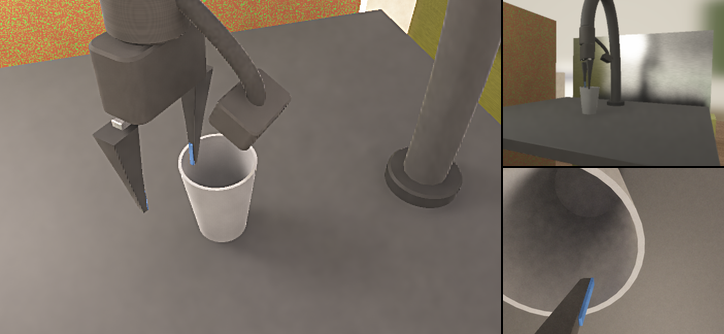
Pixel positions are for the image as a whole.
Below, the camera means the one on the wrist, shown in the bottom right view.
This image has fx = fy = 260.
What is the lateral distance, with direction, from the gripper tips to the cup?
2.8 inches left.

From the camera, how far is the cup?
7.2 inches.

